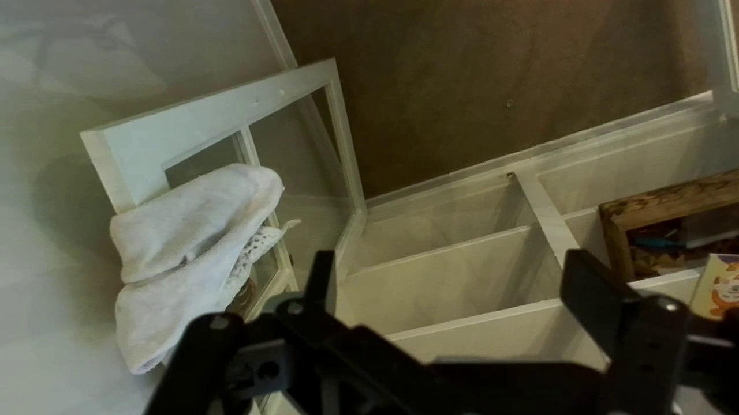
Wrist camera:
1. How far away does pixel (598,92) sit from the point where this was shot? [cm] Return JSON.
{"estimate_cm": 116.8}
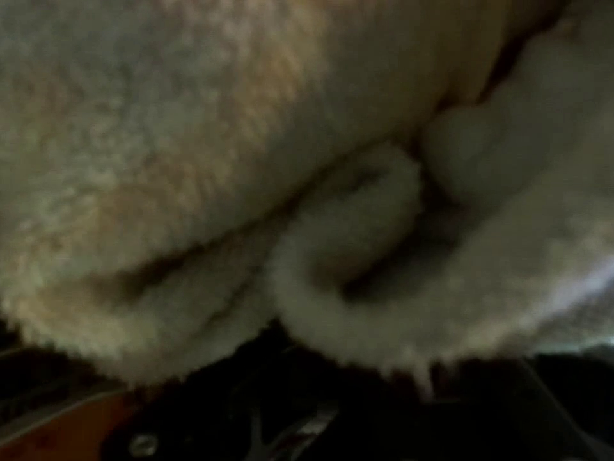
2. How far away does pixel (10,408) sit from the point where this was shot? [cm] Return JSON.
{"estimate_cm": 12.8}
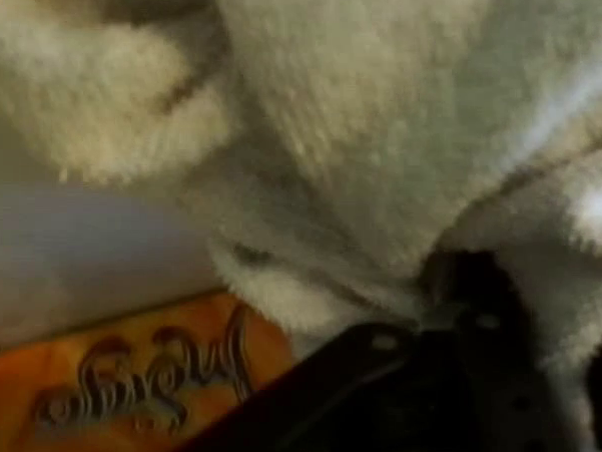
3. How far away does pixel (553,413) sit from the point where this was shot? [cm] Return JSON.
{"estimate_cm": 9.4}
